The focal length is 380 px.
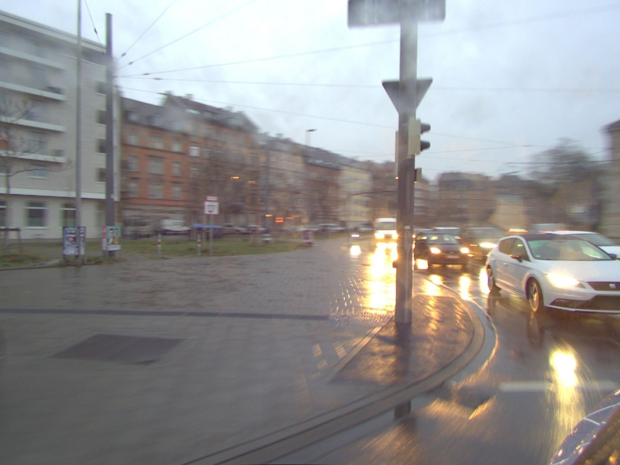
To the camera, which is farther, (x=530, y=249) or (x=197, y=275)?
(x=197, y=275)

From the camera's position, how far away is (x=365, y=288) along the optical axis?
9366mm

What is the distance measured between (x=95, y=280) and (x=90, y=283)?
1.17 ft

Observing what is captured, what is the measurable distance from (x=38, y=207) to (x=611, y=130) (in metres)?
60.9

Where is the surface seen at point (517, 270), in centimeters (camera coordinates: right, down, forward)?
(443, 78, 853)

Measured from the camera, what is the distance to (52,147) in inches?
1323

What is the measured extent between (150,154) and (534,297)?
5739 centimetres

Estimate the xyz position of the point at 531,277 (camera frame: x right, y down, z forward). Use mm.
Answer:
(4372, 862, 7937)

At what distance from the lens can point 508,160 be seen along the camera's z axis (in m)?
32.1

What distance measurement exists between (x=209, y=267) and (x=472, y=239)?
557 inches

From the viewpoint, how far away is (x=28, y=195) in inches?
1288

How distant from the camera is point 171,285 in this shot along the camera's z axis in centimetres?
880

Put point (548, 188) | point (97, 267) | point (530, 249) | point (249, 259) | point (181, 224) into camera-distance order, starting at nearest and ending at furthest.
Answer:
point (530, 249)
point (97, 267)
point (249, 259)
point (181, 224)
point (548, 188)

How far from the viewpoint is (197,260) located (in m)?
14.5

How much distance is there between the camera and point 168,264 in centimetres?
1272

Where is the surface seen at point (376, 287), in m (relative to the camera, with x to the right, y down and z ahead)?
(1.63, 1.31, 9.70)

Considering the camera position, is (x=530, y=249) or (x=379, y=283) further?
(x=379, y=283)

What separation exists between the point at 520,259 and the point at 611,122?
162 feet

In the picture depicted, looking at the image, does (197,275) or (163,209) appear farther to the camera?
(163,209)

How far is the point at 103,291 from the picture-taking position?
7.79m

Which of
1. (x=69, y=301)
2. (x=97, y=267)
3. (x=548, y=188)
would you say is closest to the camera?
(x=69, y=301)

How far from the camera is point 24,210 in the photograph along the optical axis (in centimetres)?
3253

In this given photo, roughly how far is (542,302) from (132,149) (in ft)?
187
